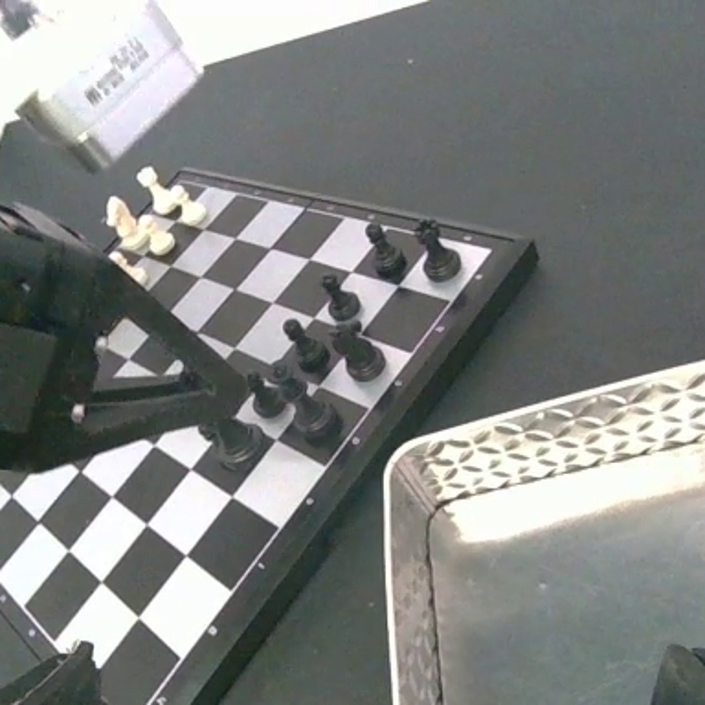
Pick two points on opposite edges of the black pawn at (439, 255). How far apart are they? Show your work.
True size ≈ 2.7 cm
Edges: (431, 221), (445, 279)
Size in pixels = √((445 - 431)² + (279 - 221)²) = 60 px
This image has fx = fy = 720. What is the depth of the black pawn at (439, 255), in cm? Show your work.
Depth = focal length × true size / size in pixels = 720 × 2.7 / 60 = 32.4 cm
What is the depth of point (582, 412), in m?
0.24
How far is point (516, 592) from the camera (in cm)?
25.2
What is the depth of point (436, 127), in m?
0.42
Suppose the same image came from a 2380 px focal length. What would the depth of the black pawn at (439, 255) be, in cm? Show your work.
Depth = focal length × true size / size in pixels = 2380 × 2.7 / 60 = 107.1 cm
